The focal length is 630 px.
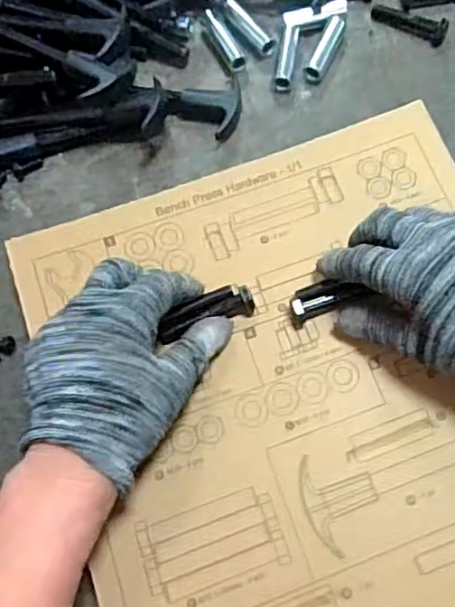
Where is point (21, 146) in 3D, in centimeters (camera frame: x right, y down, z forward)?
(-14.3, -11.0, 47.1)

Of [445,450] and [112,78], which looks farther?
[112,78]

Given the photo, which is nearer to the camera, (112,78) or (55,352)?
(55,352)

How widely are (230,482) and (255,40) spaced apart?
0.327 metres

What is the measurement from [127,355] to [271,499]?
0.388 feet

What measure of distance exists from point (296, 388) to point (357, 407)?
0.039 metres

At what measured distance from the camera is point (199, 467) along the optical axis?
0.371m

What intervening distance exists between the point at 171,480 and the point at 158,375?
69 mm

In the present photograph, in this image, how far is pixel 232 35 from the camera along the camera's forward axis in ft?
1.605

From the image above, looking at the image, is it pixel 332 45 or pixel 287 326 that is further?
pixel 332 45

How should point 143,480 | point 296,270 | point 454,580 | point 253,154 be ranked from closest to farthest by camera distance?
point 454,580 → point 143,480 → point 296,270 → point 253,154

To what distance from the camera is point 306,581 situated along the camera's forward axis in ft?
1.120

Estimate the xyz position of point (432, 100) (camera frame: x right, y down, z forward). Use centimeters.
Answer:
(15.3, -15.1, 45.4)

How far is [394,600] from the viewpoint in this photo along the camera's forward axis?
0.332 m

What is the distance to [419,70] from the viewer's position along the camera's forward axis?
0.467m

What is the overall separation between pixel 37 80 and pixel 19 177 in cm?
6.9

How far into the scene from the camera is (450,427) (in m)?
0.359

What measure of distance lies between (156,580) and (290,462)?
0.097 metres

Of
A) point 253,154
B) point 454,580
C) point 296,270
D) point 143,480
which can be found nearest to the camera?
point 454,580

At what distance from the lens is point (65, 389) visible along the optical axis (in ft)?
1.097

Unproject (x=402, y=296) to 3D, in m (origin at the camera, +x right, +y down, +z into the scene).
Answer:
(0.095, -0.004, 0.330)

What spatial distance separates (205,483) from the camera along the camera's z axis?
36.8 centimetres

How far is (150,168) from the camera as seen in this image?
466 mm
